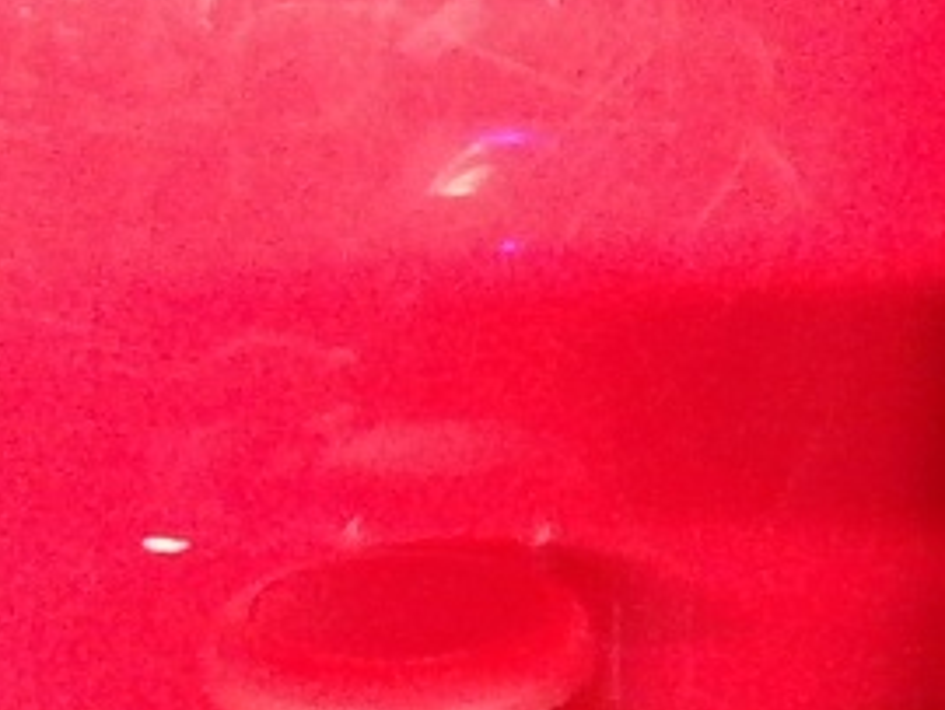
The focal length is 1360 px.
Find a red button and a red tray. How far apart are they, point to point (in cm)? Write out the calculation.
Red button: pixel (397, 652), depth ≈ 13.3 cm
Red tray: pixel (33, 145), depth ≈ 15.1 cm
Difference across the image ≈ 6.8 cm
Depth difference = 15.1 - 13.3 = 1.8 cm
Distance = √(difference across the image² + depth difference²) = √(6.8² + 1.8²) = 7.0 cm
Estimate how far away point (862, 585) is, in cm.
16.2
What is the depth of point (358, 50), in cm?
14.8
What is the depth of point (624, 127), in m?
0.149
